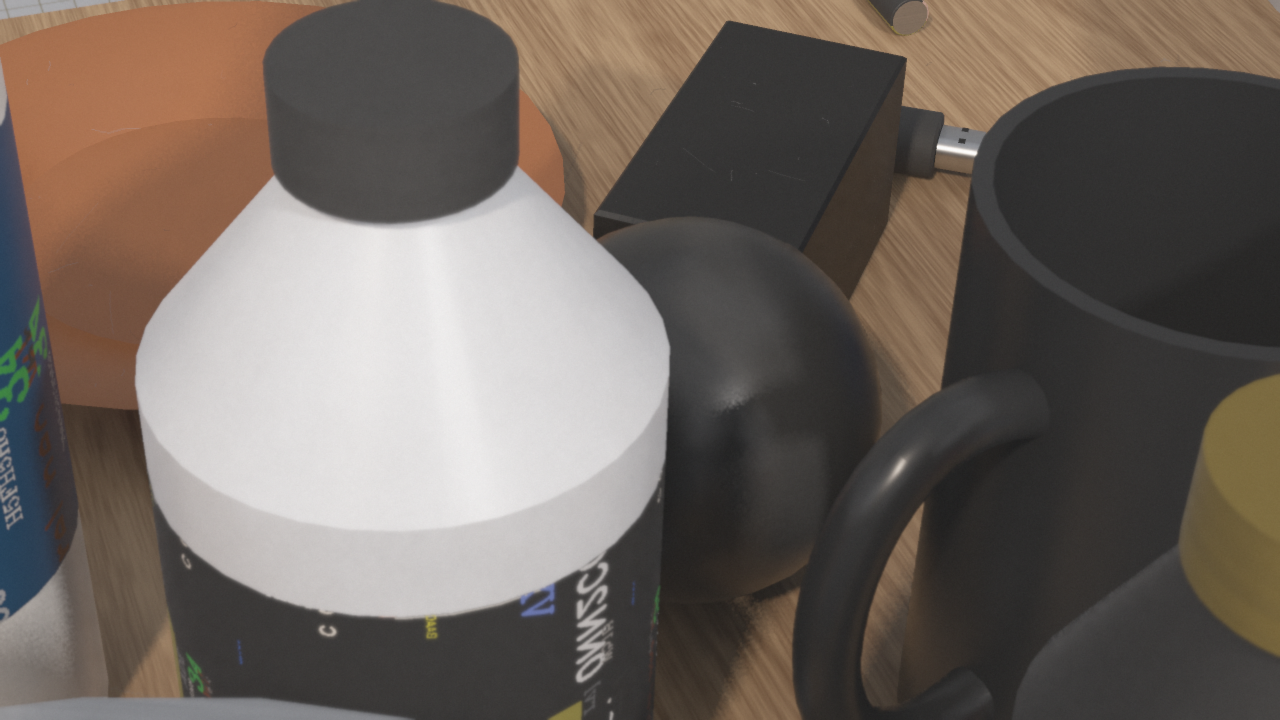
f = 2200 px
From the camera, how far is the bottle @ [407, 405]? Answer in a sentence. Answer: The depth is 10.2 inches.
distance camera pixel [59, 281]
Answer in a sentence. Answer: The camera is 17.9 inches from pixel [59, 281].
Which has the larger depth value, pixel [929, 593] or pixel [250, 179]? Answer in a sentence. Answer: I'd go with pixel [250, 179].
